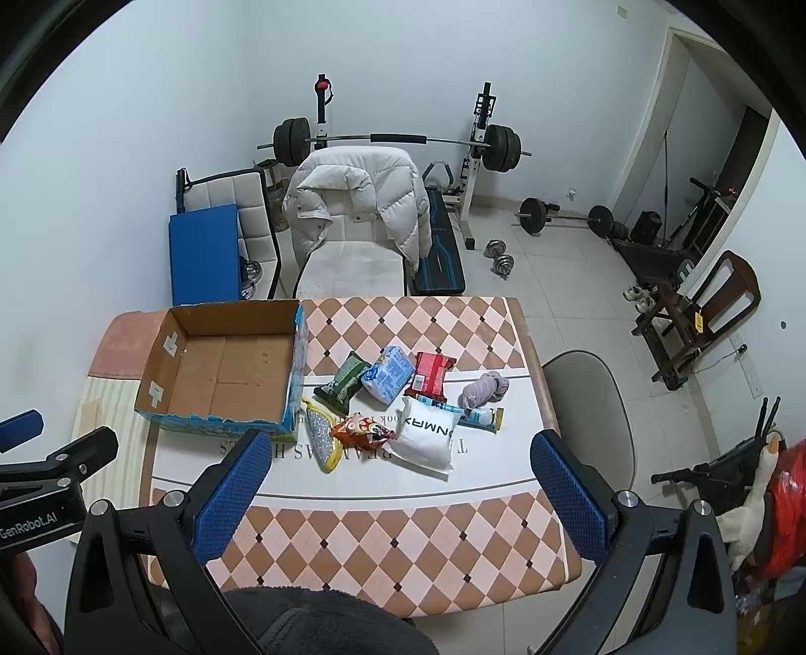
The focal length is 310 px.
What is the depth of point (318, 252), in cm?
126.5
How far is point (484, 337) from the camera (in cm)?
69.4
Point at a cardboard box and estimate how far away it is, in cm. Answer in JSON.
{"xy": [225, 367], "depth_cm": 60.4}
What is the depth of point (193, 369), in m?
0.592
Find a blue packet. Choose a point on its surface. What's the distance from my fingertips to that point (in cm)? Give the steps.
Where the fingertips would meet: pixel (402, 427), depth ≈ 12.9 cm
Blue packet: pixel (387, 376), depth ≈ 57.0 cm
Ahead = object depth - fingertip depth = 57.0 - 12.9 = 44.1 cm
Right of the fingertips ≈ -2.4 cm
Down from the fingertips ≈ 2.8 cm
Straight-line distance = √(ahead² + right² + down²) = √(44.1² + (-2.4)² + 2.8²) = 44.3 cm
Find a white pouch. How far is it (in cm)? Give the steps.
Pixel: (423, 440)
Opposite edges: (414, 464), (435, 407)
Apparent size = √((435 - 414)² + (464 - 407)²) = 61 px
Physical size ≈ 10.6 cm
Depth = focal length · physical size / apparent size = 310 · 10.6 / 61 = 53.9 cm
